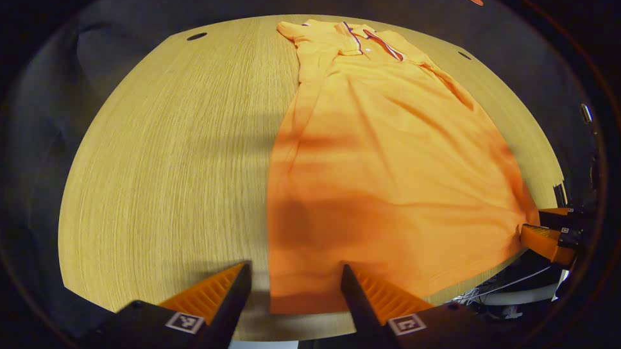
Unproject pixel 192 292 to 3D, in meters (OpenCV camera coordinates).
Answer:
(-0.069, 0.078, 0.087)

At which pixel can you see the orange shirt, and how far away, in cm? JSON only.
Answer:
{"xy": [392, 163], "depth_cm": 18.3}

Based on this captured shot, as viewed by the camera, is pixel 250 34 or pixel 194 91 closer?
pixel 194 91

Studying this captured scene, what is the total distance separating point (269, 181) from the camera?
0.17 meters

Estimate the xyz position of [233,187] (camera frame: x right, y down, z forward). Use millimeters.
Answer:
(-66, 12, 166)

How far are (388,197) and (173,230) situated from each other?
0.19m

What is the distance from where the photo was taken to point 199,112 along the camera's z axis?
0.20m

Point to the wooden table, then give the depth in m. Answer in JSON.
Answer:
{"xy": [173, 157], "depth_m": 0.173}

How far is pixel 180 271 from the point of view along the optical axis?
128 millimetres

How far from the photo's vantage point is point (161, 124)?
19.3 centimetres

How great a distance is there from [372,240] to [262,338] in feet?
0.43

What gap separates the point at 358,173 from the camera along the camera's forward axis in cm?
17.6

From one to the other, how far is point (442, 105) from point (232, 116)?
272mm

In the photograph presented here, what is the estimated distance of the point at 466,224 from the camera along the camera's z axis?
0.16 meters

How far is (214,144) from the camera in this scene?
18.3 centimetres

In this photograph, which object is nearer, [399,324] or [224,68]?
[399,324]

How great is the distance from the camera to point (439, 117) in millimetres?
215

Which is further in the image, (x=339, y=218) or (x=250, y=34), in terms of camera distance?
(x=250, y=34)

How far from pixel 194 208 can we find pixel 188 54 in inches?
14.65
